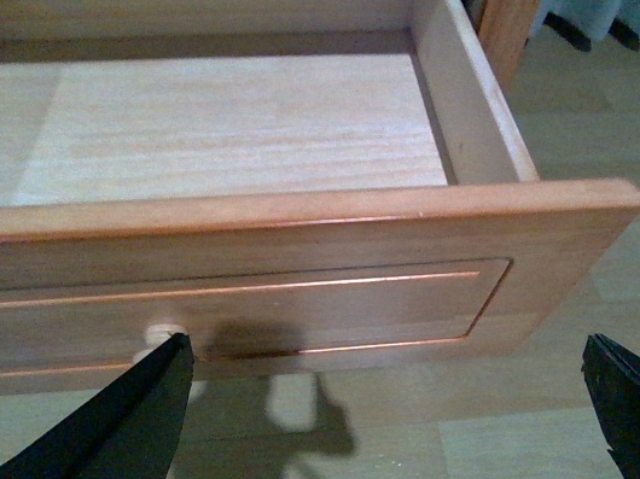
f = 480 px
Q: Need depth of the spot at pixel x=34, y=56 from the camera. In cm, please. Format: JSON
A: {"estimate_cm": 39.1}
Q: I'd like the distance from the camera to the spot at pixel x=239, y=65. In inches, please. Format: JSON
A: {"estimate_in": 15.3}
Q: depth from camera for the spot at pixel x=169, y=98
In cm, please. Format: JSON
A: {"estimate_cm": 36.5}
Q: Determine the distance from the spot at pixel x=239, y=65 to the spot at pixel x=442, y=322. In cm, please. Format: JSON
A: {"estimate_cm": 26.7}
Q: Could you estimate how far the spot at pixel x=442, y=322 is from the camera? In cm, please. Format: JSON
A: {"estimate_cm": 23.4}
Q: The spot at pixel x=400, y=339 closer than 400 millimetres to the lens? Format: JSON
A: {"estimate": true}
